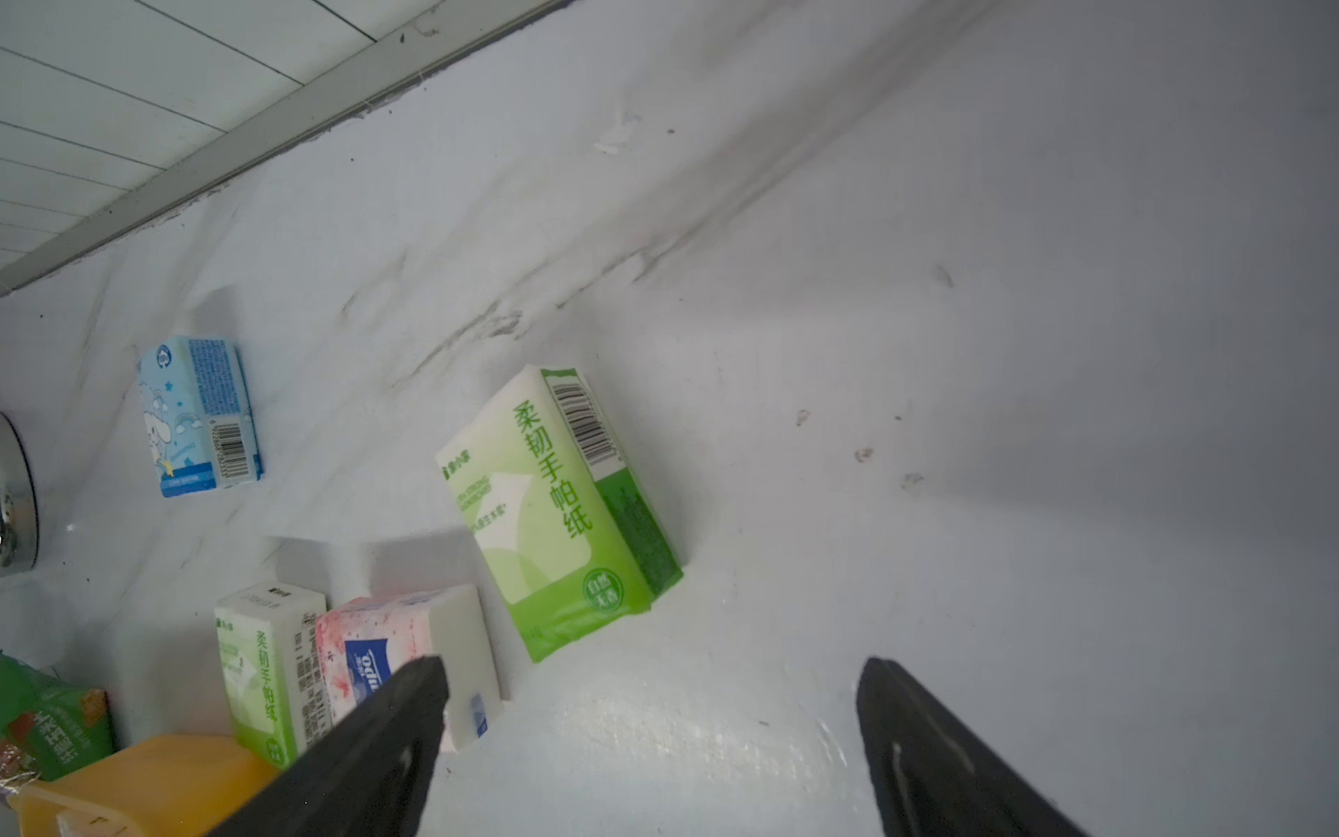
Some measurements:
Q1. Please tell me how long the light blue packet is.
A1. 7.2 cm

